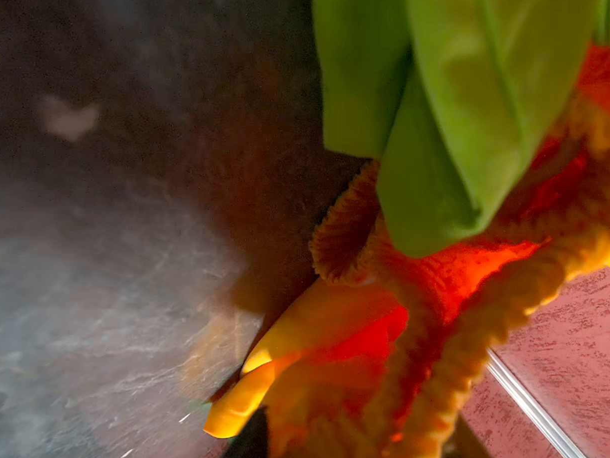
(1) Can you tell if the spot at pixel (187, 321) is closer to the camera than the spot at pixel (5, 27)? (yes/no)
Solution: no
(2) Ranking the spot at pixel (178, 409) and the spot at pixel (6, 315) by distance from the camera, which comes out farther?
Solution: spot at pixel (178, 409)
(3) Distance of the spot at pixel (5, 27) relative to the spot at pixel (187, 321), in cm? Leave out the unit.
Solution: 10.2
